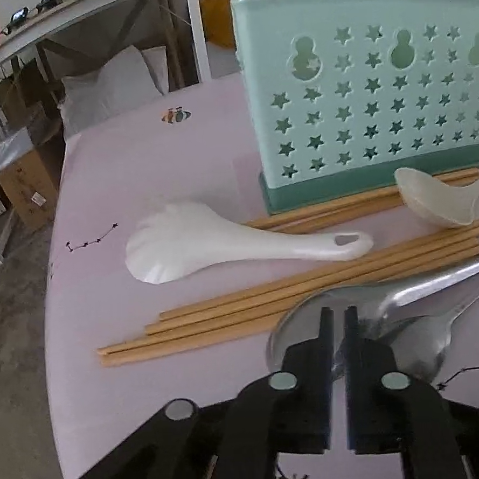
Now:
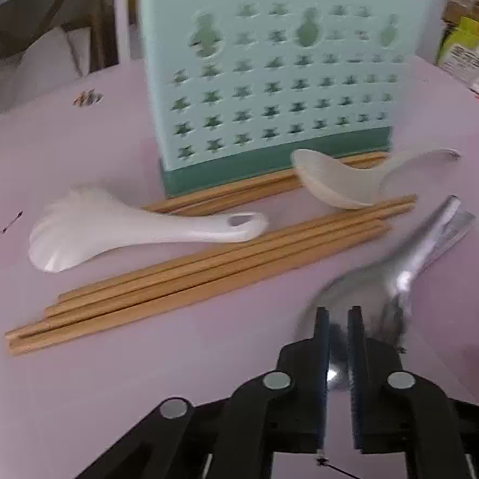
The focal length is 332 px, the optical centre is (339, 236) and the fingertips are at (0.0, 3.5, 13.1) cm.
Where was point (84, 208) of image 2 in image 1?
[183, 223]
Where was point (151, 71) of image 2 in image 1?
[251, 94]
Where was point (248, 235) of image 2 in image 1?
[354, 254]
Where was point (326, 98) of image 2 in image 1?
[422, 117]
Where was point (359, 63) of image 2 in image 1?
[452, 82]
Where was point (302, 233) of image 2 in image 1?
[406, 252]
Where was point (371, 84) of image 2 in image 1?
[464, 102]
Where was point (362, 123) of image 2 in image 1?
[457, 141]
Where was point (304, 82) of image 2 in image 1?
[401, 103]
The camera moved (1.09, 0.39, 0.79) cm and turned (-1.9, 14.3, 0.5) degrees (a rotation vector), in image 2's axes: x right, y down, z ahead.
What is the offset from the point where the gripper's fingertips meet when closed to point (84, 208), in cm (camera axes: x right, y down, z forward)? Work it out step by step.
In image 1: (183, 223)
Lens distortion: too large to triangulate
Estimated depth ≈ 15.5 cm
Right of the camera ≈ -15.3 cm
Down from the camera ≈ -1.7 cm
Offset = (right, down, depth) − fingertips = (-15.3, -1.7, 15.5) − (0.0, 3.5, 13.1) = (-15.3, -5.2, 2.4) cm
Would closing now pinch that exact spot? no
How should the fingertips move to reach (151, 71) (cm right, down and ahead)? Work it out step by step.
In image 1: (251, 94)
Lens distortion: too large to triangulate
Estimated depth ≈ 13.5 cm
Right of the camera ≈ -9.7 cm
Down from the camera ≈ -8.5 cm
Offset = (right, down, depth) − fingertips = (-9.7, -8.5, 13.5) − (0.0, 3.5, 13.1) = (-9.7, -12.0, 0.4) cm
Would closing now pinch that exact spot? no
